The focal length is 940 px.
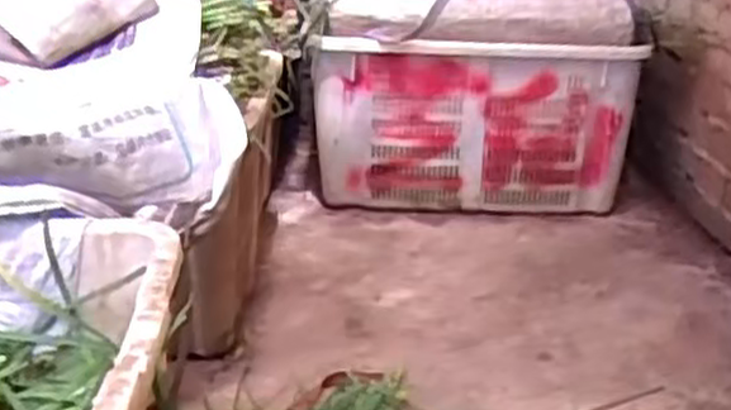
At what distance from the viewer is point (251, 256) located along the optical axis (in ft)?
4.511

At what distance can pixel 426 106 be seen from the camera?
158.0 cm

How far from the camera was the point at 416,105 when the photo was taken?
1584 mm

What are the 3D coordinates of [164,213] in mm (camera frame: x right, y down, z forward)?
(-218, 9, 1040)

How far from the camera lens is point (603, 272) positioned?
1.528 m

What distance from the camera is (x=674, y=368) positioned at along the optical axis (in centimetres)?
128.6

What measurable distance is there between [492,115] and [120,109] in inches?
28.80

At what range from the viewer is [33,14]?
1.298 metres

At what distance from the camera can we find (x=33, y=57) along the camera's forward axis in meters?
1.262

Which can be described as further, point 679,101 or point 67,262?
point 679,101

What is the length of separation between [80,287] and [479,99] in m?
0.823

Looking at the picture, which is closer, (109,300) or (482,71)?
(109,300)

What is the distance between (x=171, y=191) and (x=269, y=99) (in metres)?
0.304

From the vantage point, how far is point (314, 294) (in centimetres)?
148.7

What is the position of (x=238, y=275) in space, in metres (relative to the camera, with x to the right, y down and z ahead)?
(-0.176, 0.098, 1.333)

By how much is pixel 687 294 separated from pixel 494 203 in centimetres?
37.5

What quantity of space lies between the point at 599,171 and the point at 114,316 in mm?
995

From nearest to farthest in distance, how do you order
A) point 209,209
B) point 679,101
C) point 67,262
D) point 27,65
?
point 67,262 < point 209,209 < point 27,65 < point 679,101

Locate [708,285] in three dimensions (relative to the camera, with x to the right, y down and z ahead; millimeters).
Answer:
(550, 129, 1479)

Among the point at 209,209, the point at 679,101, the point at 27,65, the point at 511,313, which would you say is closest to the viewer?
the point at 209,209

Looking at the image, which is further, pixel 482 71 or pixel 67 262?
pixel 482 71

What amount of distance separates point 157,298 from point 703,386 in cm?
79.3

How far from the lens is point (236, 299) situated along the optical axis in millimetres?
1343
